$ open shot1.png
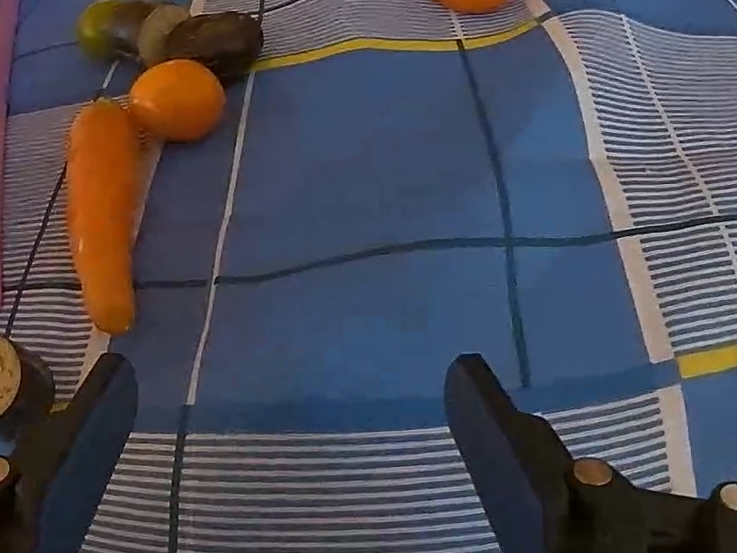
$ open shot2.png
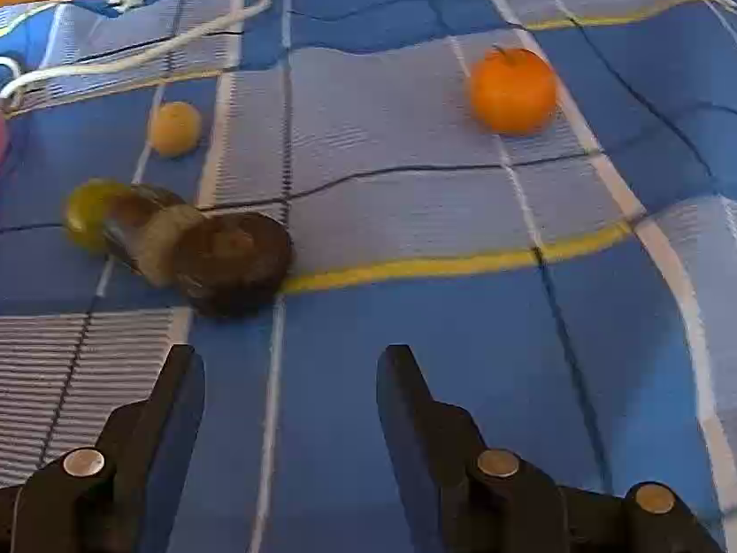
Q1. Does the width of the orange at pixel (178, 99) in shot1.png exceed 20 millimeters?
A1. yes

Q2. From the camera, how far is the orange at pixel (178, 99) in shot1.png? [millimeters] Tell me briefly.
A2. 201 millimeters, roughly.

